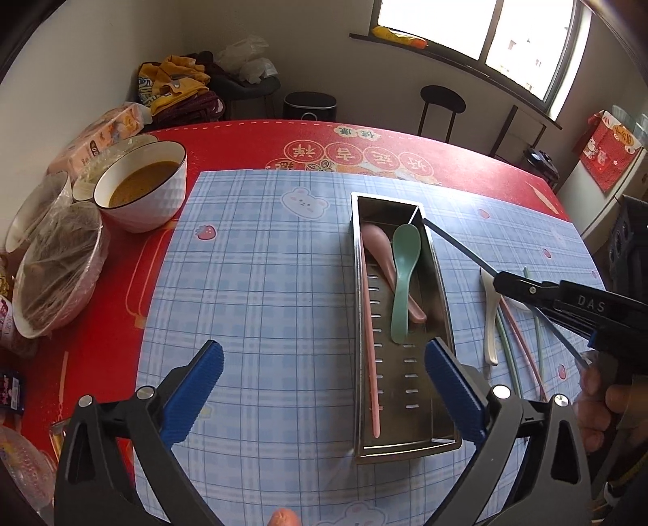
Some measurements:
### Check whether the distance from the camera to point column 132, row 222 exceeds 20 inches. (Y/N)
N.

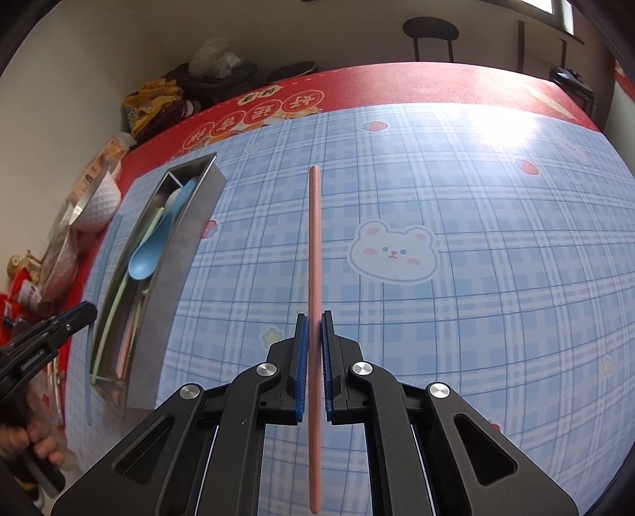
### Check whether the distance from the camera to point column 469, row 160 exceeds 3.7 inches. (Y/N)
Y.

